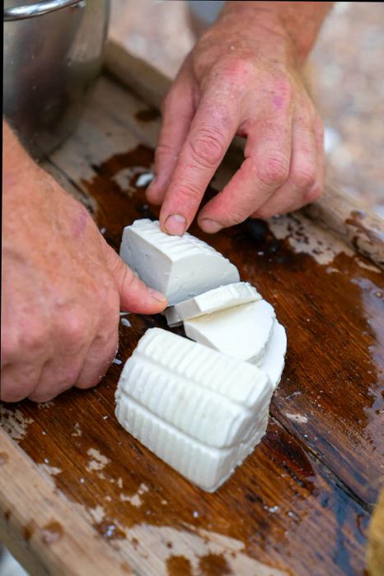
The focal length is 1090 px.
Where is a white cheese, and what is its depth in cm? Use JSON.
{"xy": [193, 406], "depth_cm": 56.9}
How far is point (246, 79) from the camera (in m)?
0.702
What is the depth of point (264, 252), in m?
0.715
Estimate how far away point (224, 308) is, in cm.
63.4
